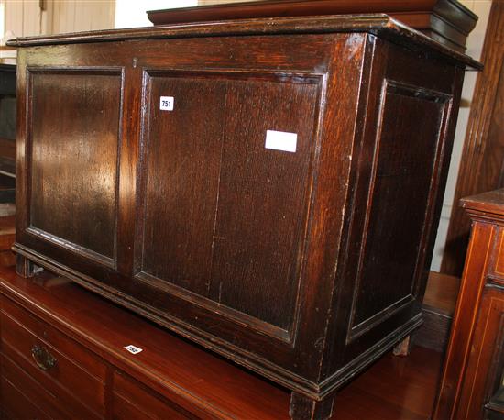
What is the distance between the camera and the recessed wood panel near 228,189? [m]
1.52
Distance of the wooden chest lid near 268,28 from the lens? [m]
1.39
From where this photo was taken, how far away is the small paper tag near 280,140? [m]
1.43
From this vantage point, how far off is the spot at pixel 121,49? [m]
1.67
